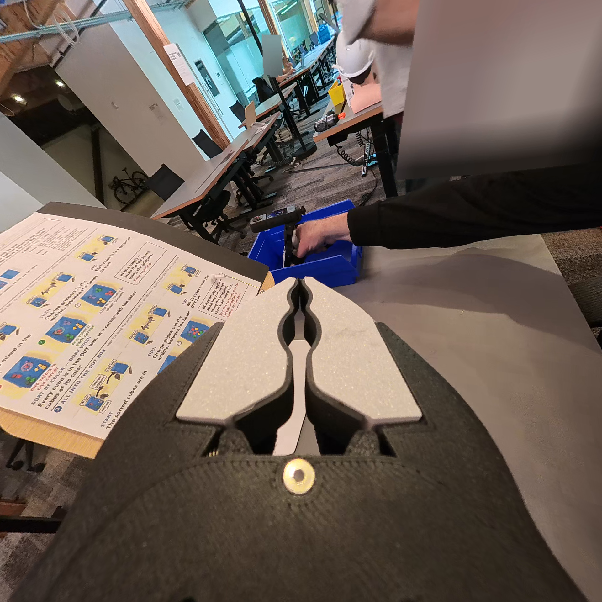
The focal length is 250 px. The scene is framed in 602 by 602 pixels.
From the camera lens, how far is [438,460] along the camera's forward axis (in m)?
0.055

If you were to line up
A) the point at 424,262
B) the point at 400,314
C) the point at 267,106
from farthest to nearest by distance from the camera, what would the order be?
the point at 267,106, the point at 424,262, the point at 400,314

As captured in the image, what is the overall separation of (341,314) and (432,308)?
0.427 m

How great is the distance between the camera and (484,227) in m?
0.398

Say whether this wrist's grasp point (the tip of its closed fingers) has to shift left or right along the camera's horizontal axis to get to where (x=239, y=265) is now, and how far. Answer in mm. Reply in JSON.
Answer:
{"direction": "left", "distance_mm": 111}

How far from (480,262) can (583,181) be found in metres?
0.177

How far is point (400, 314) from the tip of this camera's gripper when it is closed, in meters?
0.393

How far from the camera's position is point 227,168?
245.3 cm

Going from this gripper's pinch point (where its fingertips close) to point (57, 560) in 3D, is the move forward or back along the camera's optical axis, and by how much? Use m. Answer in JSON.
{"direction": "back", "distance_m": 0.101}

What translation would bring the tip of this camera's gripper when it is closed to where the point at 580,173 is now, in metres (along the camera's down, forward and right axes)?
(-0.150, 0.176, 0.352)

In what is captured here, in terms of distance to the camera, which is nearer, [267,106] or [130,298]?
[130,298]

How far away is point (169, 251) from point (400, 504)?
467mm

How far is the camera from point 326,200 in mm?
2716

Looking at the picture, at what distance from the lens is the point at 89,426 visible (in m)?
0.281

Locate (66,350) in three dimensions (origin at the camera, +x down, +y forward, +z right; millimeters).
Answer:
(60, 311, -289)

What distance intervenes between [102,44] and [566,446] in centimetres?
808.2

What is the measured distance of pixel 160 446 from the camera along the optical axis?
0.188ft

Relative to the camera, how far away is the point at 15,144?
4.923 metres

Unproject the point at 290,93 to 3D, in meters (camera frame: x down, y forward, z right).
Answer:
(-3.290, 4.006, -0.172)

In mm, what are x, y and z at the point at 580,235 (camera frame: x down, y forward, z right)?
(-318, 1233, 1363)

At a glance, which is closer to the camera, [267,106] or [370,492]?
[370,492]

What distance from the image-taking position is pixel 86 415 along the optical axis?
285mm

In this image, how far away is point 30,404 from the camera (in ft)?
0.903

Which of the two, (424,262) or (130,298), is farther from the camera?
(424,262)

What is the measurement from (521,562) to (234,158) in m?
3.023

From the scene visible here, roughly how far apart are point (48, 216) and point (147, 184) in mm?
2709

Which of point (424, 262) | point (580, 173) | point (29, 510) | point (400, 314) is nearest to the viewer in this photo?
point (580, 173)
